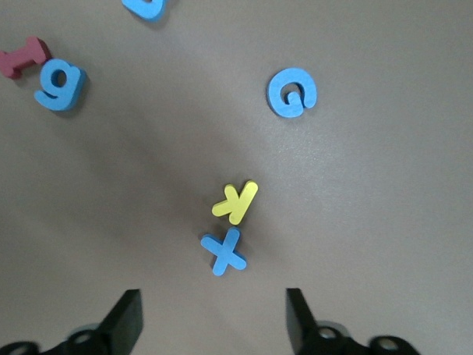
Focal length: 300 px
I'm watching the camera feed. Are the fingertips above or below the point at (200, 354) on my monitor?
In the 2D image, the fingertips are above the point at (200, 354).
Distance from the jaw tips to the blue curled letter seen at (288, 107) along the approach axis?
Estimated 4.9 cm.
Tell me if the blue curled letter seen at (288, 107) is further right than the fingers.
Yep.
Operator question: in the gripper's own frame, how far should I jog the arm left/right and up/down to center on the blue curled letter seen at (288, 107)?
The gripper should go 4.8 cm right and 10.9 cm up.
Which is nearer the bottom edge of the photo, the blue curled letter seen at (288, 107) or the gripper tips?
The gripper tips are closer to the bottom edge than the blue curled letter seen at (288, 107).
